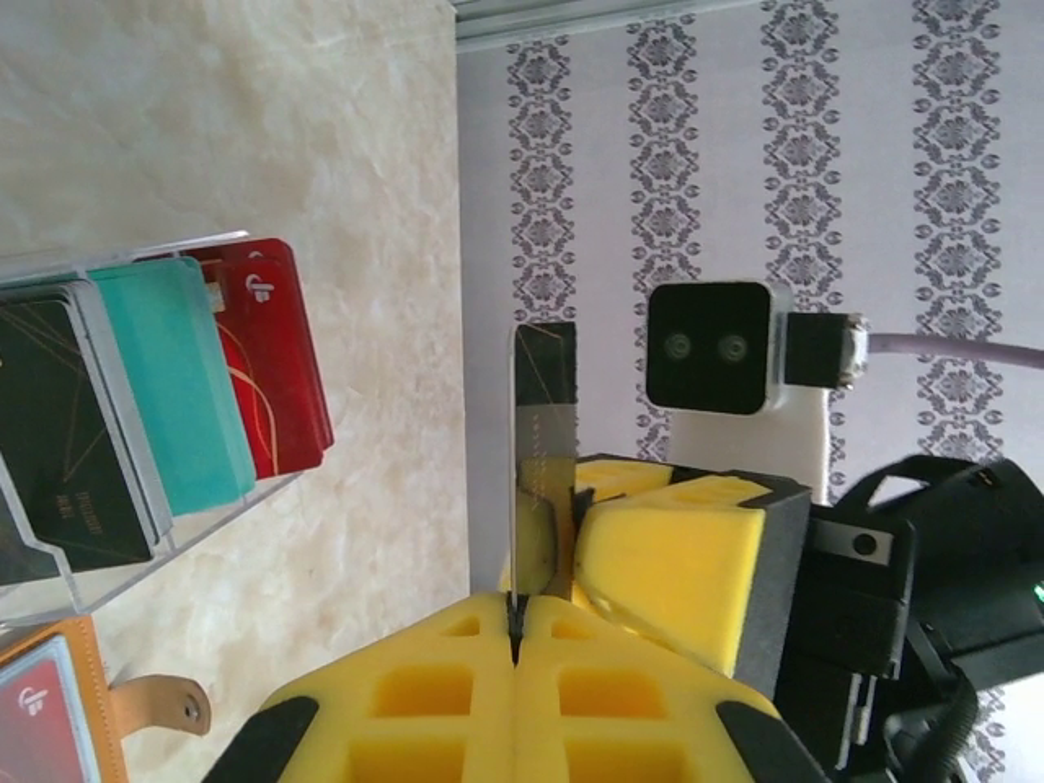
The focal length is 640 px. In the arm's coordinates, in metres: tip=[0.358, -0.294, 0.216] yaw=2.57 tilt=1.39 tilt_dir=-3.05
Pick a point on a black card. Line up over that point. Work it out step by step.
Black card: pixel (56, 441)
Where the gripper would land: left of the image
Error right in the image ≈ 0.054 m
Error up in the image ≈ 0.037 m
Image right, in the arm's axes = (cos(yaw), sin(yaw)) = (cos(2.57), sin(2.57)) = (-0.841, 0.541)
Image up, in the arm's axes = (-sin(yaw), cos(yaw)) = (-0.541, -0.841)
Move = error right * image right + error up * image up = 0.054 * (-0.841, 0.541) + 0.037 * (-0.541, -0.841) = (-0.065, -0.002) m
New position = tip + move = (0.358, -0.294) + (-0.065, -0.002) = (0.293, -0.296) m
Distance to move = sqrt((-0.065)^2 + (-0.002)^2) = 0.065 m
Lined up to begin with (within 0.02 m)? 0.065 >= 0.02, so no
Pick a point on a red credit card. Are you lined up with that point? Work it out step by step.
Red credit card: pixel (252, 276)
Where the gripper would land: left of the image
Error right in the image ≈ 0.101 m
Error up in the image ≈ 0.104 m
Image right, in the arm's axes = (cos(yaw), sin(yaw)) = (cos(2.57), sin(2.57)) = (-0.841, 0.541)
Image up, in the arm's axes = (-sin(yaw), cos(yaw)) = (-0.541, -0.841)
Move = error right * image right + error up * image up = 0.101 * (-0.841, 0.541) + 0.104 * (-0.541, -0.841) = (-0.141, -0.033) m
New position = tip + move = (0.358, -0.294) + (-0.141, -0.033) = (0.217, -0.327) m
Distance to move = sqrt((-0.141)^2 + (-0.033)^2) = 0.145 m
Lined up (within 0.02 m)? 0.145 >= 0.02, so no
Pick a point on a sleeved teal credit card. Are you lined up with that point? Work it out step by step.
Sleeved teal credit card: pixel (157, 305)
Where the gripper would land: left of the image
Error right in the image ≈ 0.070 m
Error up in the image ≈ 0.083 m
Image right, in the arm's axes = (cos(yaw), sin(yaw)) = (cos(2.57), sin(2.57)) = (-0.841, 0.541)
Image up, in the arm's axes = (-sin(yaw), cos(yaw)) = (-0.541, -0.841)
Move = error right * image right + error up * image up = 0.070 * (-0.841, 0.541) + 0.083 * (-0.541, -0.841) = (-0.104, -0.032) m
New position = tip + move = (0.358, -0.294) + (-0.104, -0.032) = (0.254, -0.326) m
Distance to move = sqrt((-0.104)^2 + (-0.032)^2) = 0.109 m
Lined up (within 0.02 m)? 0.109 >= 0.02, so no
